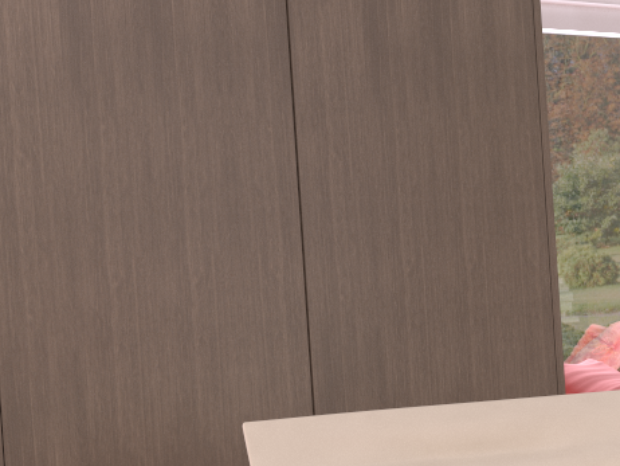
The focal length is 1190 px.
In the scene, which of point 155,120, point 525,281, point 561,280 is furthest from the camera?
point 561,280

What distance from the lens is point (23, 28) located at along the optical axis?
7.58 ft

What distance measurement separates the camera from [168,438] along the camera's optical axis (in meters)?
2.38

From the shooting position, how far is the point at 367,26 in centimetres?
270

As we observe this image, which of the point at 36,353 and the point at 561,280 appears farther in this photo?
the point at 561,280

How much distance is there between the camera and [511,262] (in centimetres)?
285

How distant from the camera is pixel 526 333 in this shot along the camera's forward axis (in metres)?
2.85

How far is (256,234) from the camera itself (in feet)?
8.26

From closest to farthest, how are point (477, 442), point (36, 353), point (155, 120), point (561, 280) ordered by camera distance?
point (477, 442), point (36, 353), point (155, 120), point (561, 280)

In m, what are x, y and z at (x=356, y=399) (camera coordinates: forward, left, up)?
(2.60, -0.10, -0.37)

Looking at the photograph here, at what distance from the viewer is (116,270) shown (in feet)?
7.73

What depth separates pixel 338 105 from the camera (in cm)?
265

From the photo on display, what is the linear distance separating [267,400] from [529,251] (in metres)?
0.79

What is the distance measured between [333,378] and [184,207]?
0.50 m

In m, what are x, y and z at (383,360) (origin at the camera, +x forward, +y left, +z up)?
(2.65, -0.16, -0.28)

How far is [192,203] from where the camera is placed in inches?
96.5

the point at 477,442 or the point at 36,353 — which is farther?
the point at 36,353

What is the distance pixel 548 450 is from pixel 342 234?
2.98 ft

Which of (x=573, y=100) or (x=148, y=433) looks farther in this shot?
(x=573, y=100)

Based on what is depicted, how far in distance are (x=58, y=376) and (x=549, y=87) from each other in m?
2.18

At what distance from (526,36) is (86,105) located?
114cm

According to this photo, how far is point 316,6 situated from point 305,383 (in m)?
0.82

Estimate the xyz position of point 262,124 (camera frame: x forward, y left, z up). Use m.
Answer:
(2.55, 0.10, 0.23)
